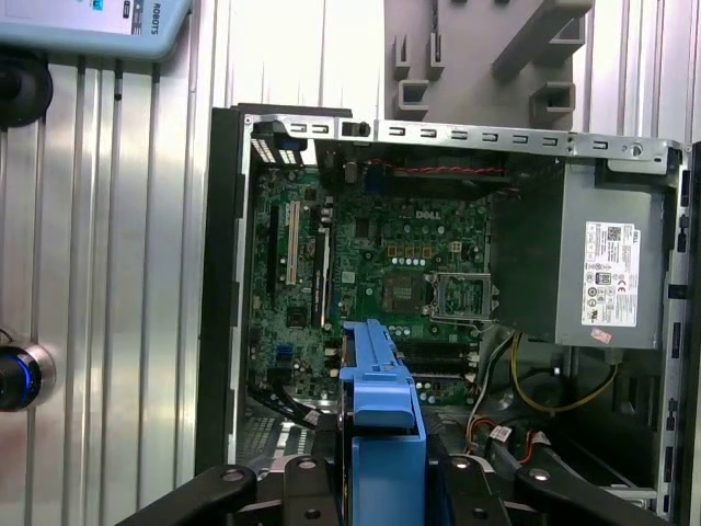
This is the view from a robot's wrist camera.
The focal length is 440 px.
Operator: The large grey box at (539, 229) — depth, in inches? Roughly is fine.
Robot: Depth: 14 inches.
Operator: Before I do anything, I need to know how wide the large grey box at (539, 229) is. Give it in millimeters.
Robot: It measures about 157 millimeters.
